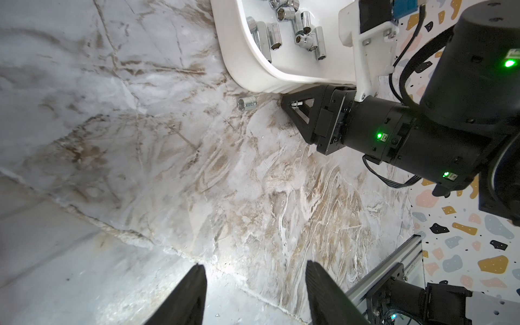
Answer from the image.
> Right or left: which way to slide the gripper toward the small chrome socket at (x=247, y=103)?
Left
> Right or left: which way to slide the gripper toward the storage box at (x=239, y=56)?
Left
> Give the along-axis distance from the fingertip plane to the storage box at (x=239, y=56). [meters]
Approx. 0.143 m
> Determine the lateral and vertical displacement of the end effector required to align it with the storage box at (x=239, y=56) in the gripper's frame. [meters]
Left 0.017 m and up 0.099 m
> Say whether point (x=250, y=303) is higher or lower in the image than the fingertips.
Lower
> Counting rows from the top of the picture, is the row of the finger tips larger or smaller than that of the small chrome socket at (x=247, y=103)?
Larger
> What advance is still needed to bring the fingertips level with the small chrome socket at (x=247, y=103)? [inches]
Approx. 6.5 in
